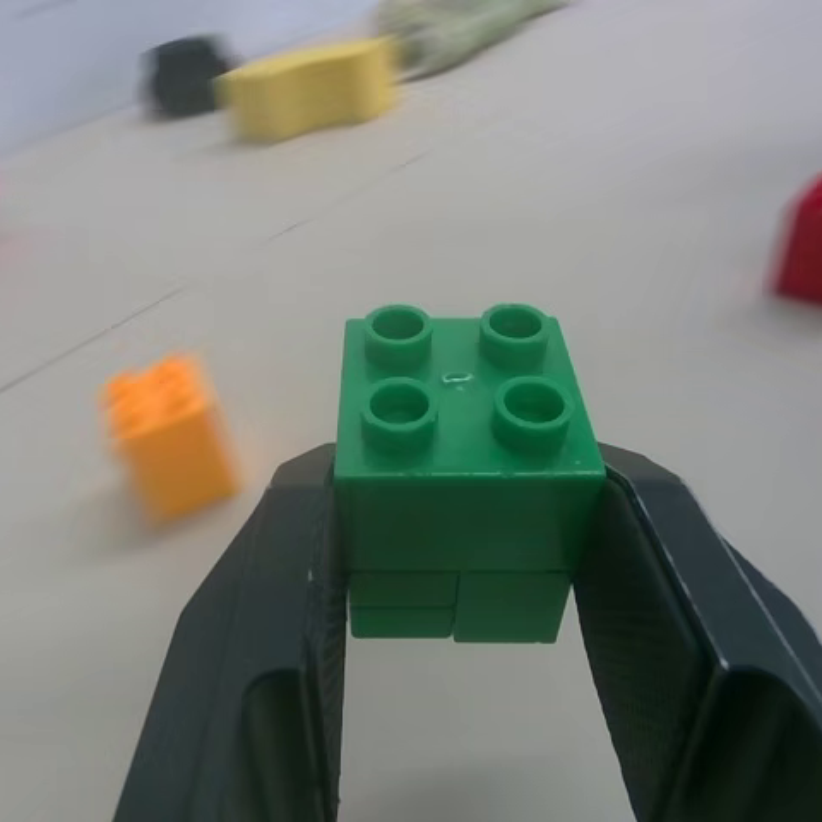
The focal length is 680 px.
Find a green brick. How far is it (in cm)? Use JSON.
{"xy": [466, 463], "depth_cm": 7.5}
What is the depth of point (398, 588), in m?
0.087
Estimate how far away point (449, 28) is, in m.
0.558
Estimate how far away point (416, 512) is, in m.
0.078
